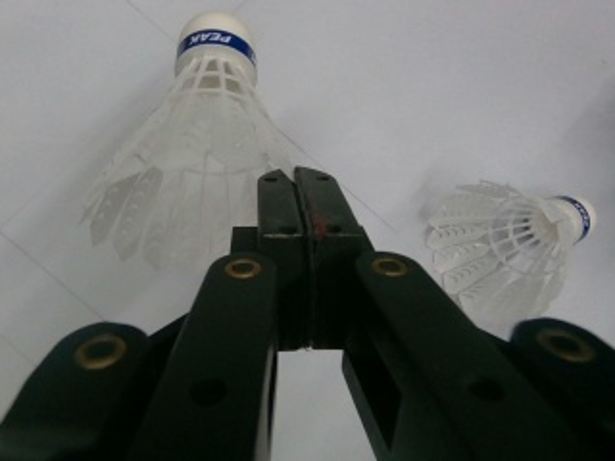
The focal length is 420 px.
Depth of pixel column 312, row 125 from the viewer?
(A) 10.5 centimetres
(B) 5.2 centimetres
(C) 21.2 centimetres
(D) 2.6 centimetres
C
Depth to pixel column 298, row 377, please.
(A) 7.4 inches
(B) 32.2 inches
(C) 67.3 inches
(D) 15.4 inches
A
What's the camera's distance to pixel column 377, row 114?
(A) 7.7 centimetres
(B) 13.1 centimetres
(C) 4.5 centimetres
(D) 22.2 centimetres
D
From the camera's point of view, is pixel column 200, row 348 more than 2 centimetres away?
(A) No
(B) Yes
B
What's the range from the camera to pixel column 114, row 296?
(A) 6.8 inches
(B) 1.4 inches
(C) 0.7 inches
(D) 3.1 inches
A
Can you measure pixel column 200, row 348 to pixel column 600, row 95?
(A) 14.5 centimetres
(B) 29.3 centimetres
B
